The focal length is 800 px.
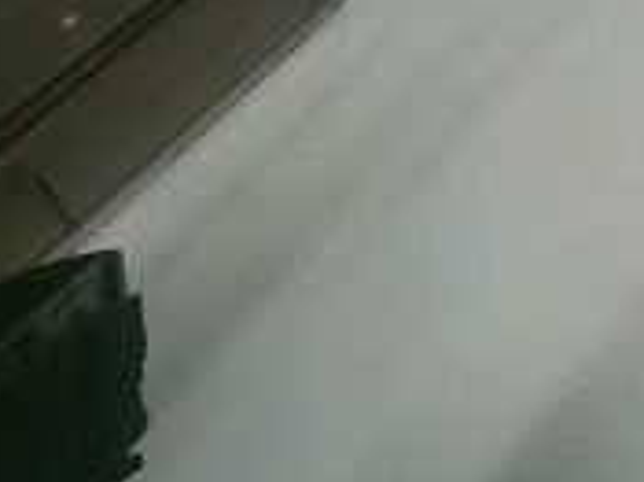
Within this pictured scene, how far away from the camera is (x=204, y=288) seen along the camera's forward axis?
16.1 cm

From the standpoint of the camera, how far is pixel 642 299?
0.155 meters

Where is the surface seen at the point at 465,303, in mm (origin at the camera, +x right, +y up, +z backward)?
(29, -12, -157)

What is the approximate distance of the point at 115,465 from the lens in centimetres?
9.0

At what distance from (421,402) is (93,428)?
0.248ft

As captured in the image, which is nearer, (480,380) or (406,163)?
(480,380)

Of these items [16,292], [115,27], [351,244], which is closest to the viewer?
[16,292]

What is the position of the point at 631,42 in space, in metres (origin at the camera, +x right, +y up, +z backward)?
(0.075, 0.048, -0.185)

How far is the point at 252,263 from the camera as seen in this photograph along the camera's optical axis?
16.3 centimetres

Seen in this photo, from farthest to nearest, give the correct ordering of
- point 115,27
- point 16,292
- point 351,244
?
point 351,244
point 115,27
point 16,292

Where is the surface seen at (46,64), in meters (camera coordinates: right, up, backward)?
(-0.042, 0.028, -0.134)

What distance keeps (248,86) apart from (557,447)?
0.101m

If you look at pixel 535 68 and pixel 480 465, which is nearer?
pixel 480 465

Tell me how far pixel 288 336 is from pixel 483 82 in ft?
0.243

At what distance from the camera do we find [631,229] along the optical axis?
0.531 feet

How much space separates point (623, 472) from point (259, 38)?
0.379ft

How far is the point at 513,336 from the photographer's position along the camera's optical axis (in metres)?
0.153

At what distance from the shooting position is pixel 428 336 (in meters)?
0.154

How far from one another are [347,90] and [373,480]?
3.37 inches

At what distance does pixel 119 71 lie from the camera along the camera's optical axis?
149 millimetres

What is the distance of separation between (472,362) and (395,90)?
0.066 meters

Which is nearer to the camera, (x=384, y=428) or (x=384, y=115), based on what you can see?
(x=384, y=428)

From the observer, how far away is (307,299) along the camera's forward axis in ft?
0.520
